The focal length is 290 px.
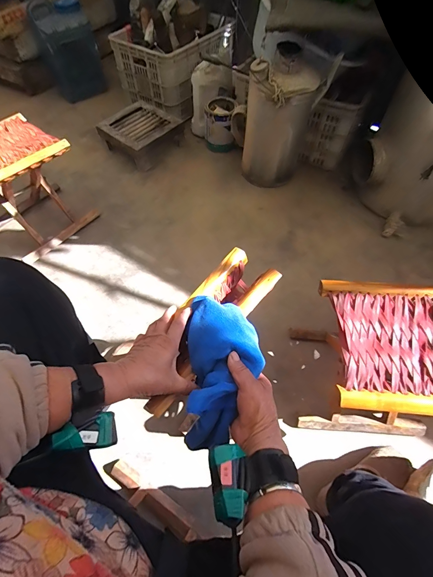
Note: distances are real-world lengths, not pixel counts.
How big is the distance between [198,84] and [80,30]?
2.181ft

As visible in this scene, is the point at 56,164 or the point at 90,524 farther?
the point at 56,164

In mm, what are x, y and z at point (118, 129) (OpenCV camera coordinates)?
(-405, -658, 1211)

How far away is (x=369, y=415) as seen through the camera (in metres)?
0.730

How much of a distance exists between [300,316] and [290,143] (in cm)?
59.5

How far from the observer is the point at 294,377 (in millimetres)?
801

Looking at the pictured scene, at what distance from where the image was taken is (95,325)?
2.889ft

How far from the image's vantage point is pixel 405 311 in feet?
1.966

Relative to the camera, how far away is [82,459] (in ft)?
1.126

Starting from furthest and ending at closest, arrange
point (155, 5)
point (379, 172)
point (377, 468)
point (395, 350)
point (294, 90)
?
point (155, 5)
point (379, 172)
point (294, 90)
point (377, 468)
point (395, 350)

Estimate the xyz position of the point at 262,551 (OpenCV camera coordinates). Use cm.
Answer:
(4.1, 23.3, 25.9)

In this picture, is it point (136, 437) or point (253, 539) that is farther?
point (136, 437)

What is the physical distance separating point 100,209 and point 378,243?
1009 millimetres

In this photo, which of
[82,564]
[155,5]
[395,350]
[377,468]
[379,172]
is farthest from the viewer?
[155,5]

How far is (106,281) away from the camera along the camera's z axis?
3.130 ft

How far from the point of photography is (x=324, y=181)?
3.791 ft

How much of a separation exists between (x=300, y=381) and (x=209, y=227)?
1.947 feet

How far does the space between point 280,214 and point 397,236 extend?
0.426m

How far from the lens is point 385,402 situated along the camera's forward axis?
0.502 metres

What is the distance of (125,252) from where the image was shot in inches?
40.35

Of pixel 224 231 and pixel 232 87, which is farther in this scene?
pixel 232 87

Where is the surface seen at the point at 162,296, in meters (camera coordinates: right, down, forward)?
(-0.173, 0.027, 0.940)

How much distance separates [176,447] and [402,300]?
0.615m
